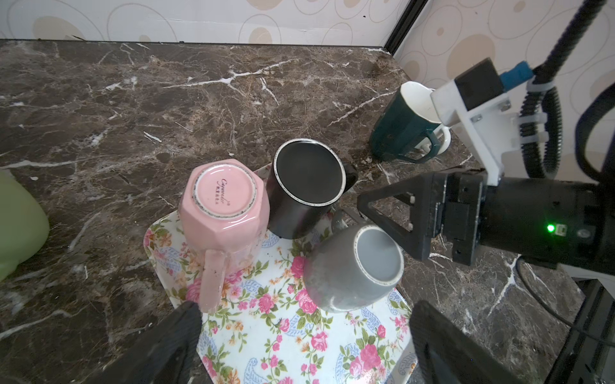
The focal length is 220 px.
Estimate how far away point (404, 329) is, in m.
0.278
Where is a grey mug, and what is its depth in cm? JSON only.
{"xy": [353, 269], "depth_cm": 19.2}
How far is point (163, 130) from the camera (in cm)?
30.4
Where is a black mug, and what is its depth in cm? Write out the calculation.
Pixel: (310, 178)
Opposite edges: (272, 162), (326, 212)
Size in pixels = √((326 - 272)² + (212 - 162)²) = 74 px
True size ≈ 7.1 cm
Distance from the camera = focal length · true size / size in pixels = 220 · 7.1 / 74 = 21.1 cm
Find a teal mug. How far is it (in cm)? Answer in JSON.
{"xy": [408, 127], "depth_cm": 33.1}
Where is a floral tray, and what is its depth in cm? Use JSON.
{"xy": [270, 339], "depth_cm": 22.9}
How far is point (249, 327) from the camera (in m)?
0.228
